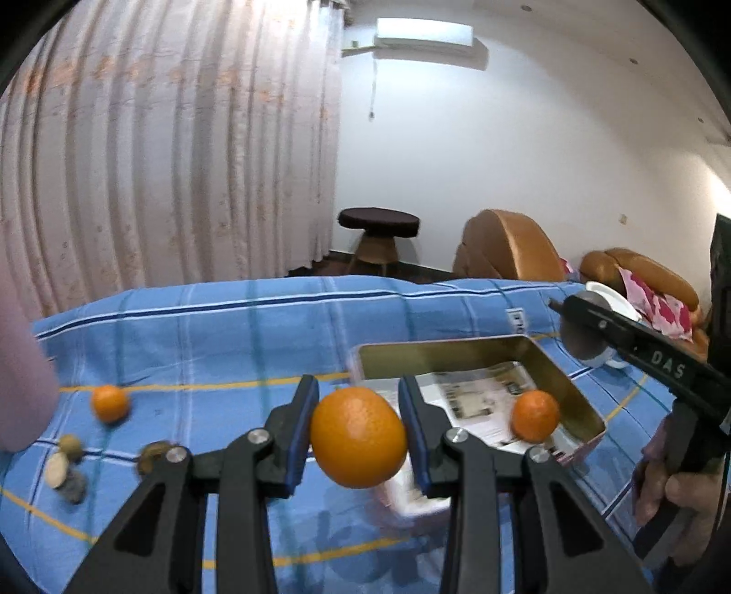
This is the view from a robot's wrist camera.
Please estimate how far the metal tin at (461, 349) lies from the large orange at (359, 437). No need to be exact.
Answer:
0.20 m.
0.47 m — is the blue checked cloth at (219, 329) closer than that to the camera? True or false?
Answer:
True.
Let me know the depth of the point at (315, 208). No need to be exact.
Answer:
2.07 m.
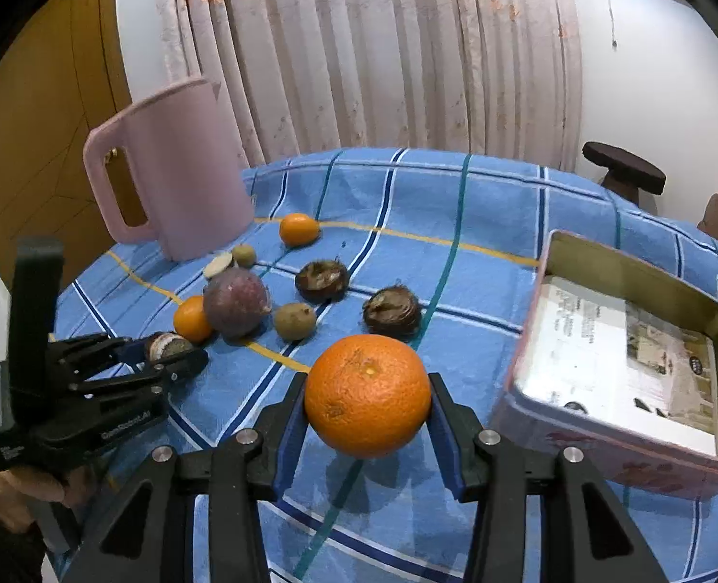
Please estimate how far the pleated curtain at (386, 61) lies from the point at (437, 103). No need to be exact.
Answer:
0.31 m.
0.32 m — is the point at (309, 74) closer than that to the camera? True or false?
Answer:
False.
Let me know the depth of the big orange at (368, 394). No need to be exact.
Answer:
0.09 m.
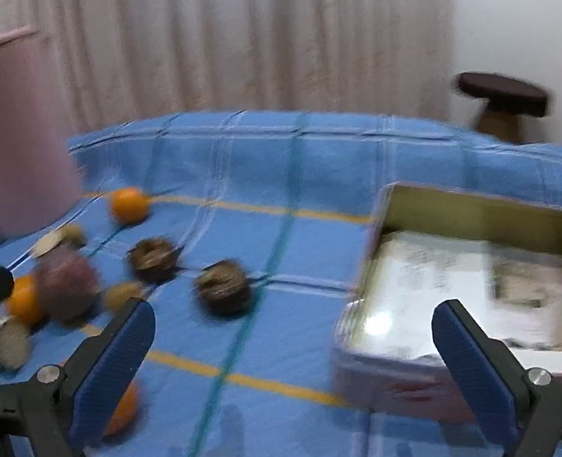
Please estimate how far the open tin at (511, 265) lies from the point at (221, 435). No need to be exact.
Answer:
0.22 m.
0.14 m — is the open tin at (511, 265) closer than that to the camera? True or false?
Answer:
False.
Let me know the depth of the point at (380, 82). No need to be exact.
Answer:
1.63 m.
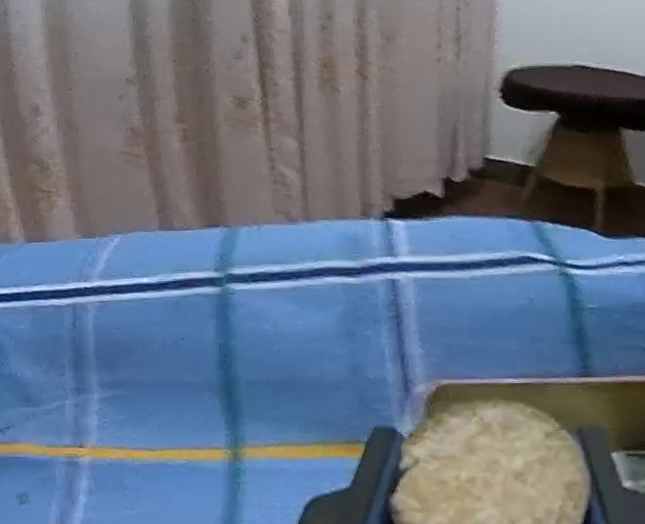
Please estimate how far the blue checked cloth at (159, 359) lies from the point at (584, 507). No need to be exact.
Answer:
0.22 m.
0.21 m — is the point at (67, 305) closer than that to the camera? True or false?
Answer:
False.
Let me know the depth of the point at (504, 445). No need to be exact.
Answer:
0.09 m.
